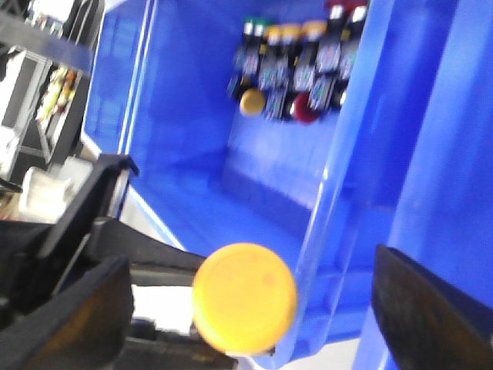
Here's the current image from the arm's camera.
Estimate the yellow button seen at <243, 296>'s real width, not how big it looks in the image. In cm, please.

3.9 centimetres

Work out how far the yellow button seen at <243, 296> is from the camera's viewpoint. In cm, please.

14.0 centimetres

